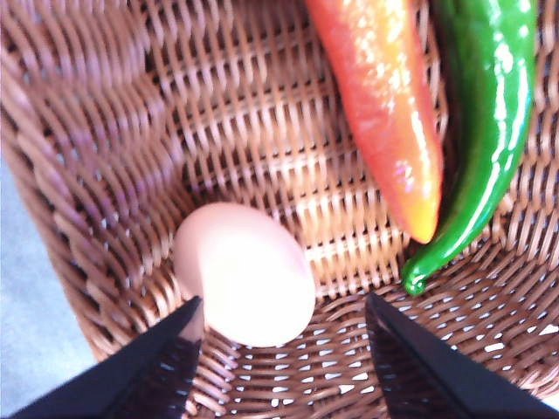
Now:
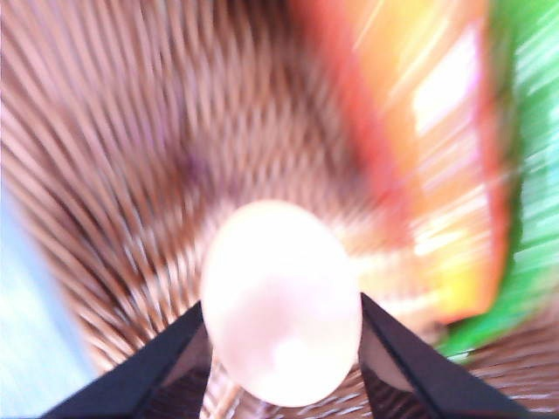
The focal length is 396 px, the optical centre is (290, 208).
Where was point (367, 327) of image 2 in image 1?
on the gripper
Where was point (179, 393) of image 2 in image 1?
on the gripper
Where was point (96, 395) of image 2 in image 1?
on the gripper
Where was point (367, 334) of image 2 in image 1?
on the gripper
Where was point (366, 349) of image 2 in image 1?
on the gripper
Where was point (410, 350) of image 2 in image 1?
on the gripper
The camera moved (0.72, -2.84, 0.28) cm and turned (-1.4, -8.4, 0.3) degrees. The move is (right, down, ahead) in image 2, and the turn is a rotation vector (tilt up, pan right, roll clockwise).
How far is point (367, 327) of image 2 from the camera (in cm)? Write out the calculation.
Same point in image 1: it moves with the camera, so can't triangulate
Depth ~ 10.3 cm
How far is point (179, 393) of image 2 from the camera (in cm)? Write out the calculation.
Same point in image 1: it moves with the camera, so can't triangulate
Depth ~ 8.6 cm
